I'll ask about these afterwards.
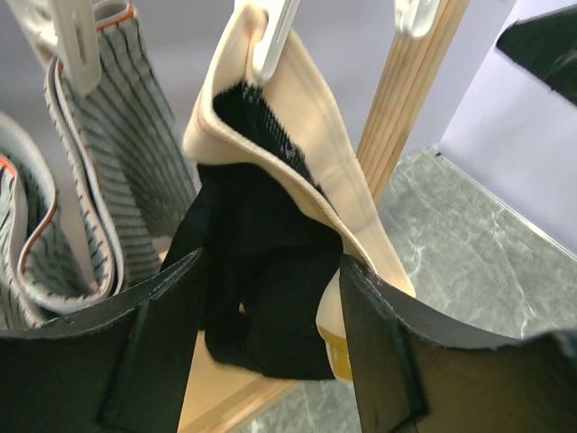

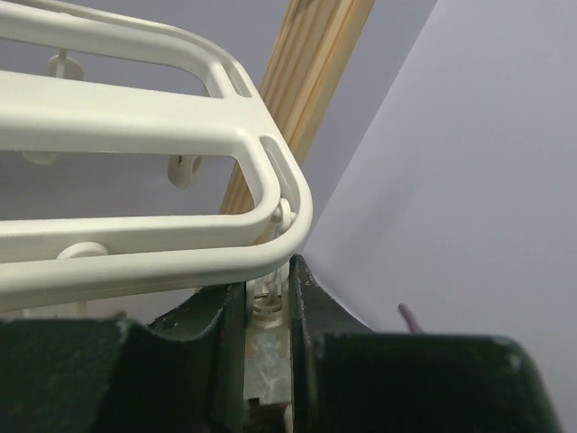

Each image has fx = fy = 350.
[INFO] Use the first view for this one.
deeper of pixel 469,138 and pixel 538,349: pixel 469,138
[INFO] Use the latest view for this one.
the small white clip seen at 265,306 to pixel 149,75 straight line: 29.8 centimetres
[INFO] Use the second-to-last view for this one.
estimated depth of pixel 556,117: 64.4 centimetres
